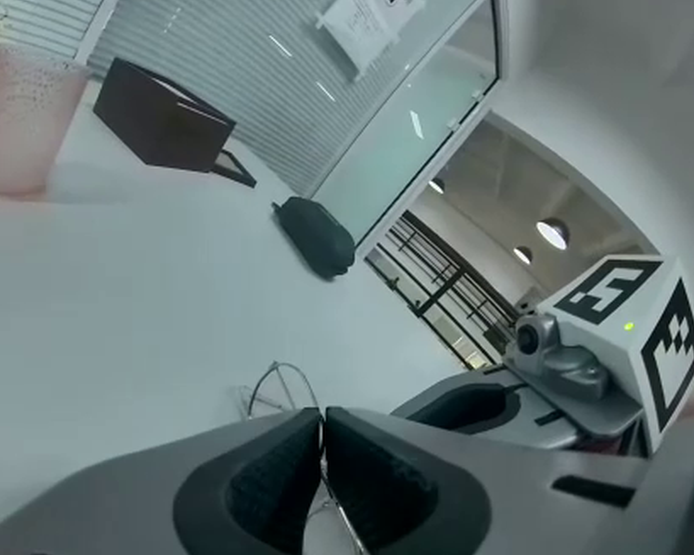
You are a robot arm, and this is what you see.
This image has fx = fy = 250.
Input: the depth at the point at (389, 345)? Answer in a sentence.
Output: From the viewpoint of this photo, the point at (389, 345) is 34 centimetres away.
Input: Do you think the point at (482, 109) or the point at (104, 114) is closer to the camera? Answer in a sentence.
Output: Comparing the point at (482, 109) with the point at (104, 114), the nearer to the camera is the point at (104, 114).
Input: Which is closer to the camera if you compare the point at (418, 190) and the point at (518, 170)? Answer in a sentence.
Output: The nearer to the camera, of the point at (418, 190) and the point at (518, 170), is the point at (418, 190).
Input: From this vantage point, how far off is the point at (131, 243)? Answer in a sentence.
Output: Relative to the camera, the point at (131, 243) sits at a depth of 16 centimetres.
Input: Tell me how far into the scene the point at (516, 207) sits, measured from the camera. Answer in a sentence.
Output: In camera coordinates, the point at (516, 207) has a depth of 369 centimetres.
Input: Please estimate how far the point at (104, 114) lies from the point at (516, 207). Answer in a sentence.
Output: The actual distance between the point at (104, 114) and the point at (516, 207) is close to 469 centimetres.
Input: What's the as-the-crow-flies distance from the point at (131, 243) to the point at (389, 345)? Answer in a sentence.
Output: In the real scene, the point at (131, 243) and the point at (389, 345) are separated by 31 centimetres, point to point.
